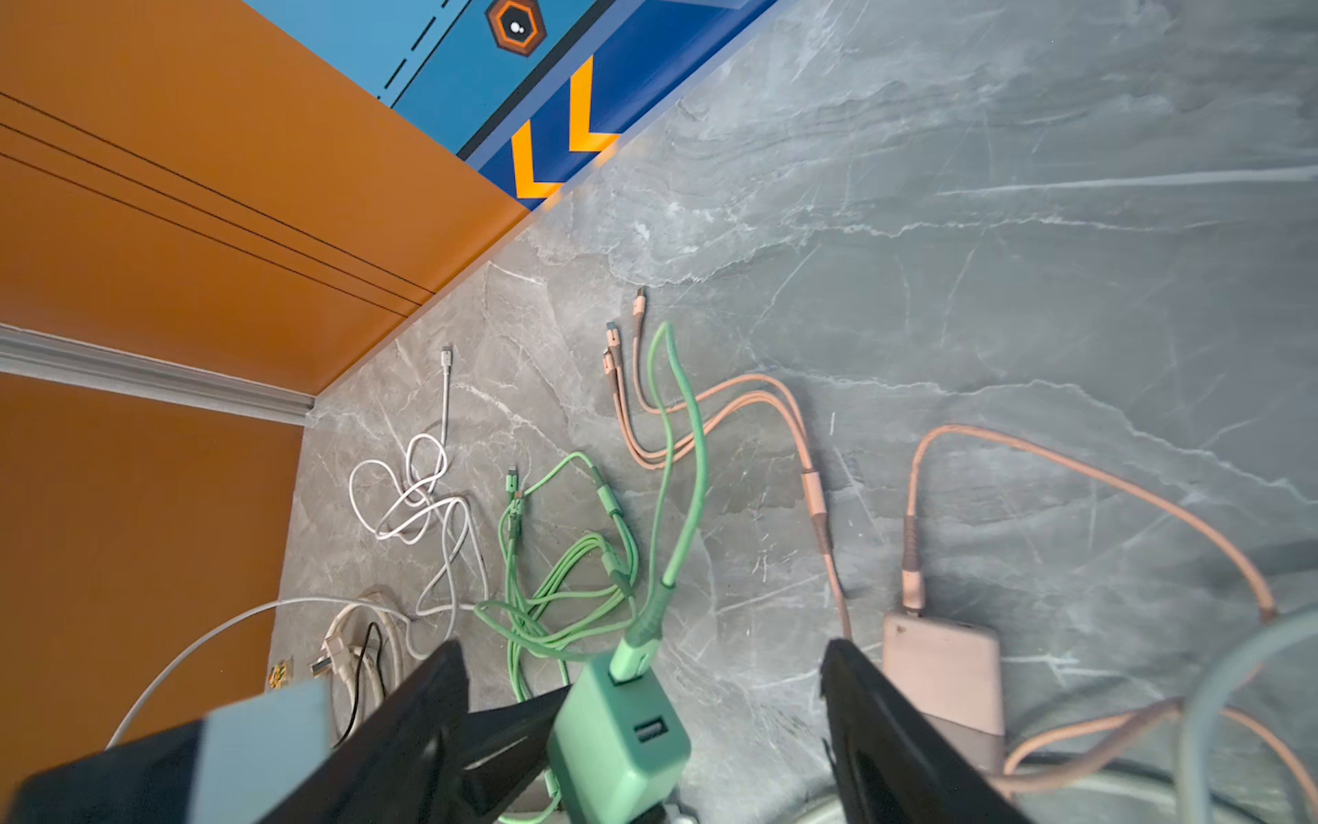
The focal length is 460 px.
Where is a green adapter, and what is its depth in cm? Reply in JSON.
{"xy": [620, 745], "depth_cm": 14.0}
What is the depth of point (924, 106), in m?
0.265
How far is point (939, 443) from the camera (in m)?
0.223
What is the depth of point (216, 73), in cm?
37.5
